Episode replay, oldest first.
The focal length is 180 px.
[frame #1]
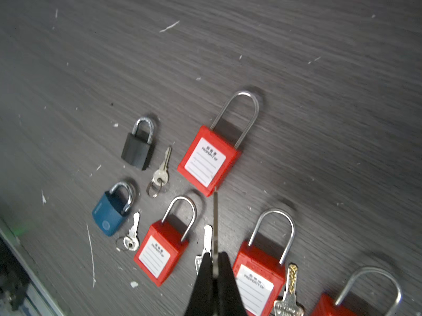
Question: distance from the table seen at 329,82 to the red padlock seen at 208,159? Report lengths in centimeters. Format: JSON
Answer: {"answer_cm": 10.9}

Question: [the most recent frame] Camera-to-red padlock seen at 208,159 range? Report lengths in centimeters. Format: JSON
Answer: {"answer_cm": 15.1}

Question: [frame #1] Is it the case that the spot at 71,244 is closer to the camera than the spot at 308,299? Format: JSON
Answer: {"answer": false}

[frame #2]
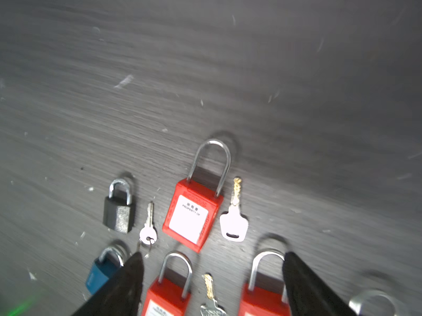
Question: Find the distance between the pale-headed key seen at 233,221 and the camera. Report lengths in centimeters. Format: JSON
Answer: {"answer_cm": 15.5}

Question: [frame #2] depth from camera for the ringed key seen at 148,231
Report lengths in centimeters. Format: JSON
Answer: {"answer_cm": 18.5}

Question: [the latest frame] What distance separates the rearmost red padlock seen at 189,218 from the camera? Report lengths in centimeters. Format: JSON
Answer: {"answer_cm": 14.8}

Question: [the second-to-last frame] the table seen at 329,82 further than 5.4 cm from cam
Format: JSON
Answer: {"answer": true}

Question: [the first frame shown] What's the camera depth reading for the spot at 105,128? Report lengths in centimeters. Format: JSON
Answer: {"answer_cm": 22.1}

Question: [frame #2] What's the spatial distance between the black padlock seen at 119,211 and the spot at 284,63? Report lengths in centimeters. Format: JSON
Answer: {"answer_cm": 19.4}

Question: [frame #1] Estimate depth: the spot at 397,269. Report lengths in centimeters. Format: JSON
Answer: {"answer_cm": 12.0}

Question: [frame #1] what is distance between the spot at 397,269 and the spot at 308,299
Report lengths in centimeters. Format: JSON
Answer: {"answer_cm": 6.6}

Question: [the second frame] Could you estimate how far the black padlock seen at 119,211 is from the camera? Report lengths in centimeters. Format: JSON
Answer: {"answer_cm": 18.1}

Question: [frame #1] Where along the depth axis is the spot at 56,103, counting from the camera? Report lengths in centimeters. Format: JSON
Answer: {"answer_cm": 25.4}

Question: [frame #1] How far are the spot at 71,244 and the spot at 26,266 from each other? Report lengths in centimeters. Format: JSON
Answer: {"answer_cm": 12.7}

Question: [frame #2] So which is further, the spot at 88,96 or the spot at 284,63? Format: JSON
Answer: {"answer": "spot at 88,96"}

